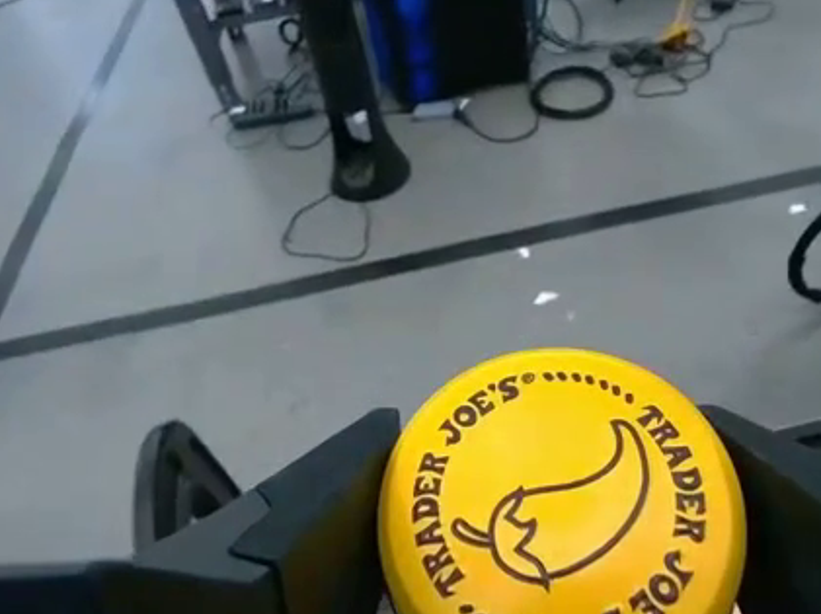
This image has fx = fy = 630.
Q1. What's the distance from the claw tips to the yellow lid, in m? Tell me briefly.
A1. approx 0.033 m

